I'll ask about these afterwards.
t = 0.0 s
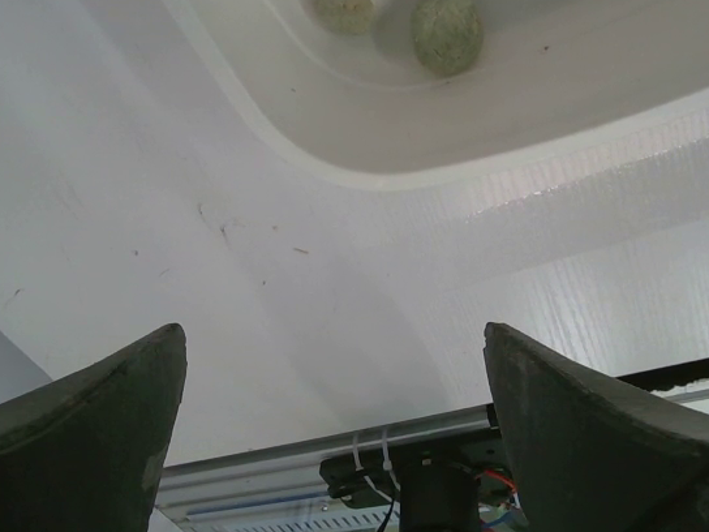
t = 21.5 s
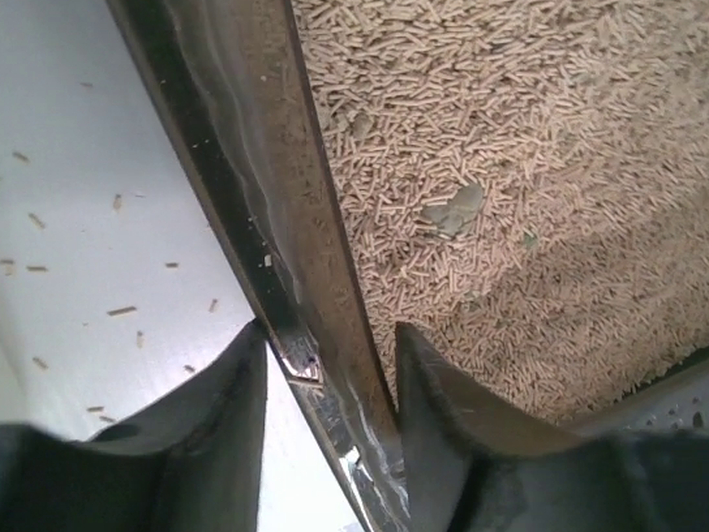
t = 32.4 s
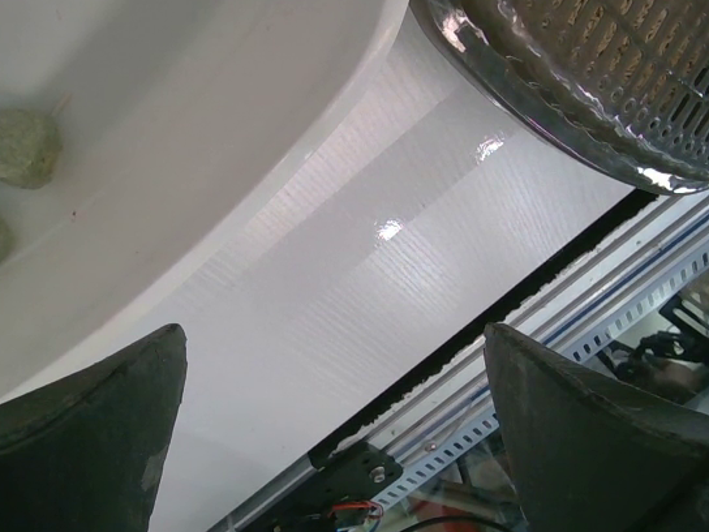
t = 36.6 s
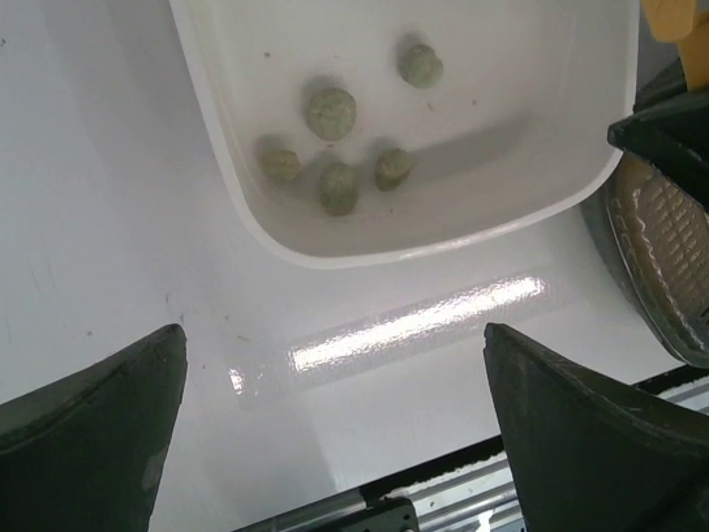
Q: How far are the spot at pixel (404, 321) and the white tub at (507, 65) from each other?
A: About 217 mm apart.
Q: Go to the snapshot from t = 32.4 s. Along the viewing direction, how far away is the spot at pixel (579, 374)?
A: Roughly 101 mm.
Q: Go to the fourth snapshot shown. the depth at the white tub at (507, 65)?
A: That's 391 mm.
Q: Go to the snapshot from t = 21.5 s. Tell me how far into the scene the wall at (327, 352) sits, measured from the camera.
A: That's 132 mm.
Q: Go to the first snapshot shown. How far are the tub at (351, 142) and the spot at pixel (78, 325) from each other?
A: 288 mm
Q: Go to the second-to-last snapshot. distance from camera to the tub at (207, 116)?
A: I'd say 196 mm.
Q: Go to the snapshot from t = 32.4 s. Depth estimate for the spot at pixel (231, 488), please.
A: Around 375 mm.
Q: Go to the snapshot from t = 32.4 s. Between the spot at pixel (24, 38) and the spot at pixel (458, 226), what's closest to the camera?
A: The spot at pixel (24, 38), it seems.
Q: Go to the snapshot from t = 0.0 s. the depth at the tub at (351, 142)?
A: Roughly 204 mm from the viewpoint.
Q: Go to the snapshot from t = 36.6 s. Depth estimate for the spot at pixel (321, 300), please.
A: Roughly 407 mm from the viewpoint.
